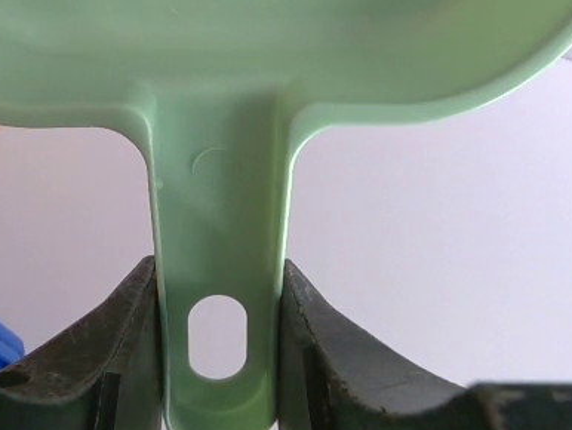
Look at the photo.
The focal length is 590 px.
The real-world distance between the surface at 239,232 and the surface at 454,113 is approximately 4.5 centimetres.
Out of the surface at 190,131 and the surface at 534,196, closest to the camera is the surface at 190,131.
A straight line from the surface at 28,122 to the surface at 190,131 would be 2.9 centimetres long.
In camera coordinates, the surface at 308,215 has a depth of 45.0 centimetres.
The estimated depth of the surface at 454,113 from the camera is 10.5 centimetres.
